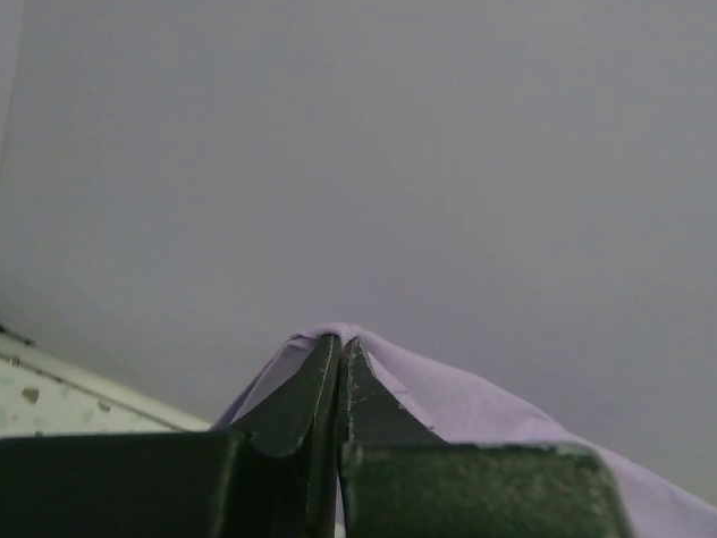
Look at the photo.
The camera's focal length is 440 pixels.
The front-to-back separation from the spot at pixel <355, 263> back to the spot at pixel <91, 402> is 4 inches.
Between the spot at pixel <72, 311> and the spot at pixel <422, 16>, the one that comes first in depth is the spot at pixel <422, 16>.
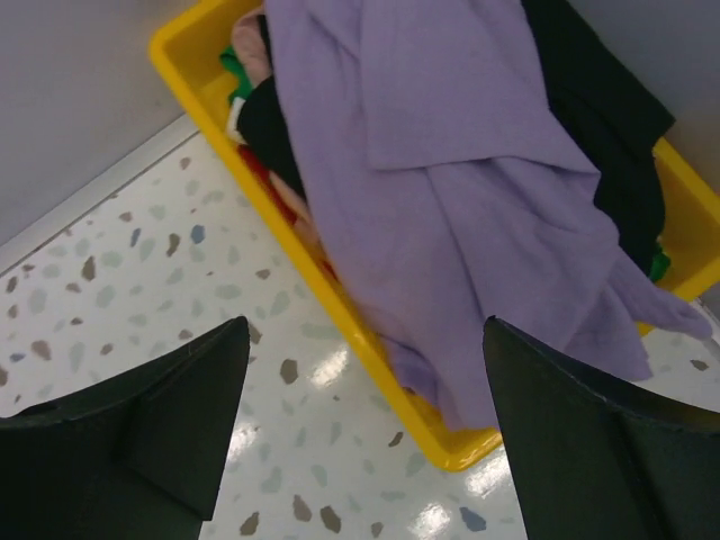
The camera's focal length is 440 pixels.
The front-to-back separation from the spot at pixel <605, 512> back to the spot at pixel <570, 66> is 8 inches.
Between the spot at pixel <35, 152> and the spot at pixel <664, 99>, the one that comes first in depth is the spot at pixel <664, 99>.
